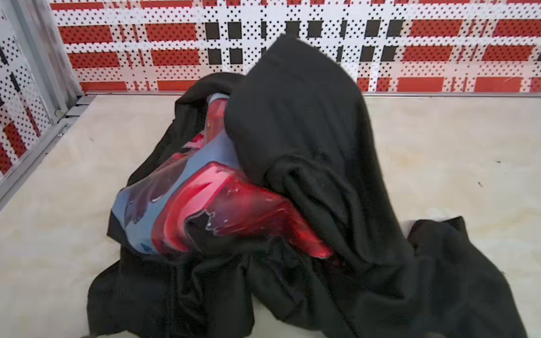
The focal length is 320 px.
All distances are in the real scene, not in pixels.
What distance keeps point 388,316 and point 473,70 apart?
1.460ft

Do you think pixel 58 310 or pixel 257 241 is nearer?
pixel 257 241

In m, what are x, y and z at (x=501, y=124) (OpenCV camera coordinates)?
(0.270, -0.048, 0.391)

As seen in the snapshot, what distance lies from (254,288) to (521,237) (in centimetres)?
22.9

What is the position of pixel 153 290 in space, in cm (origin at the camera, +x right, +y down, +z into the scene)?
(-7.3, 7.0, 19.7)

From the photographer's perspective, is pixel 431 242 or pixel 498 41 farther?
pixel 498 41

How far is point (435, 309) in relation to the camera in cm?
19.2

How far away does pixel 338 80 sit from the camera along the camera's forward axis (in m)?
0.146

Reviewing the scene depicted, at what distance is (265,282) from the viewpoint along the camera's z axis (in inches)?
6.62

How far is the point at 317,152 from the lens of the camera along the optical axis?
149 mm

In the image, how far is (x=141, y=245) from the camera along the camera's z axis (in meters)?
0.192

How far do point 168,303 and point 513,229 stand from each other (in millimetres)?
273

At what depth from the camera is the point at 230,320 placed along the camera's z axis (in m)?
0.172

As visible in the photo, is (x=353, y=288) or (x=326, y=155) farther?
(x=353, y=288)

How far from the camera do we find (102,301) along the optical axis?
0.667ft

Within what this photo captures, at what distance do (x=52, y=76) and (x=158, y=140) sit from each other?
20.4 centimetres

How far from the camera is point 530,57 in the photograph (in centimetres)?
48.3
